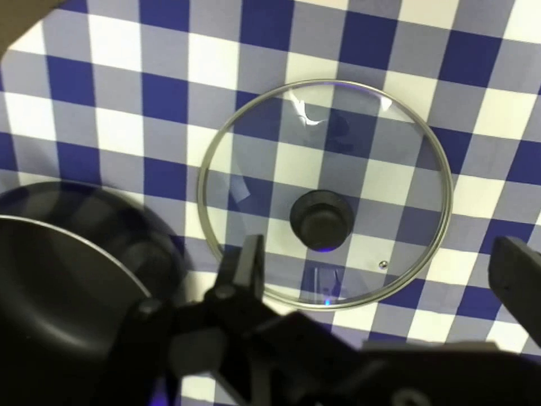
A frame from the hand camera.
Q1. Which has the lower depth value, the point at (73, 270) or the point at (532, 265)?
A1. the point at (532, 265)

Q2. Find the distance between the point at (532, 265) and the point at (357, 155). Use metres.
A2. 0.272 m

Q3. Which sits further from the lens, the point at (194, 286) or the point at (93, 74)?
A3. the point at (194, 286)

